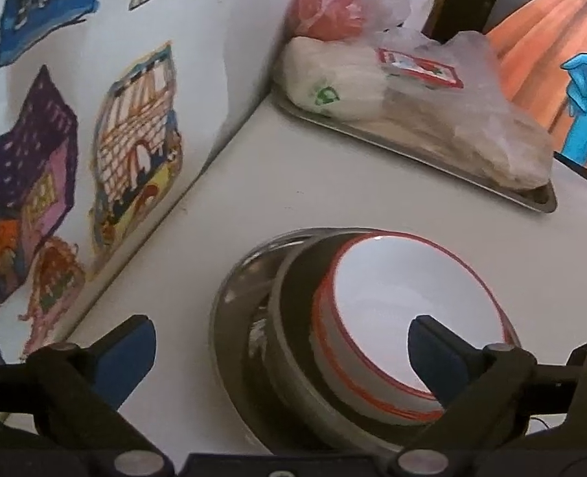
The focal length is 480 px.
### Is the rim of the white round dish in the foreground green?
No, the rim is red.

### depth check: the steel plate located at (235, 331) beyond the metal tray located at (533, 201)?
No

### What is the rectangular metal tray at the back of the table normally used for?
Holding or carrying items.

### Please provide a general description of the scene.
Several round dishes are stacked together on a white surface, with a red-rimmed white one resting inside metal ones. Behind them, a metal tray holds plastic bags, and colorful pictures of buildings decorate the pale wall on the left. Orange material with a blue shape is visible at the upper right, and dark gripper parts appear along the bottom edge.

### Work out how far the steel bowl located at (287, 344) is from the camera's viewpoint.
18.3 centimeters

